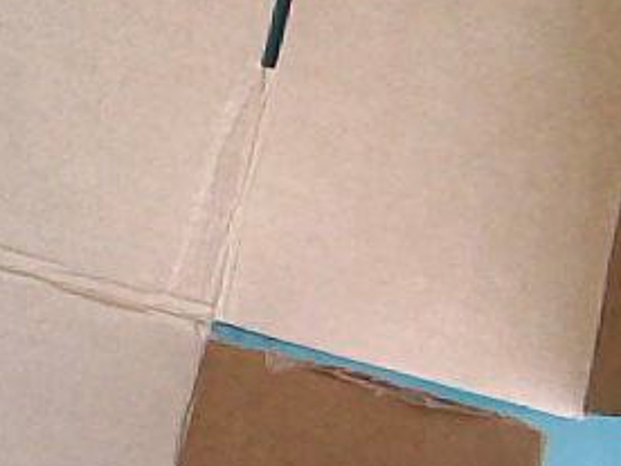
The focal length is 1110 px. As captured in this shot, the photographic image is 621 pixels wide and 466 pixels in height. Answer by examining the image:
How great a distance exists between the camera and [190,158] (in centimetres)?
26.9

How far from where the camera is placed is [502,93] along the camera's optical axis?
0.31m

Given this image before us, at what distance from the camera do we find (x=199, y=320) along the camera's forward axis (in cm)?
26.3

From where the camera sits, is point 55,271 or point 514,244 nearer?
point 55,271

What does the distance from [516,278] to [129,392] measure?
11.2cm

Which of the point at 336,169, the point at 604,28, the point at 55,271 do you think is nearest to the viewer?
the point at 55,271

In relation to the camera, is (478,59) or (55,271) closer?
(55,271)

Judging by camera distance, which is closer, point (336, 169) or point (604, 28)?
point (336, 169)

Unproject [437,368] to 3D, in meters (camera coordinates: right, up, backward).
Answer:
(0.033, -0.035, -0.289)

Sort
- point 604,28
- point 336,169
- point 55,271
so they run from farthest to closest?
point 604,28
point 336,169
point 55,271

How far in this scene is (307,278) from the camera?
0.28 metres

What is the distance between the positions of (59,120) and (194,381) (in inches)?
2.69

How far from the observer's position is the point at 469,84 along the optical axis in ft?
1.00

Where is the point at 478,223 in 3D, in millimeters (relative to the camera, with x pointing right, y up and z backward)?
(45, 2, -300)

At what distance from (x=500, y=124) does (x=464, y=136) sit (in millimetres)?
12

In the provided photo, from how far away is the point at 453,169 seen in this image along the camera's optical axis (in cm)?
30.0

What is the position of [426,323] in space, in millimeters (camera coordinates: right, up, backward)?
(30, -24, -290)

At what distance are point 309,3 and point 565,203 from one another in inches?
3.59

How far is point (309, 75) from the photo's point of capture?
28.6 centimetres

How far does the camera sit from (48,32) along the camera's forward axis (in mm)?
259

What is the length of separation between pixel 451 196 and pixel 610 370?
2.55 inches

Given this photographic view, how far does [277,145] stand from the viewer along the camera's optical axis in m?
0.28

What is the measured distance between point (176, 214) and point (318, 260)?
3.8 centimetres
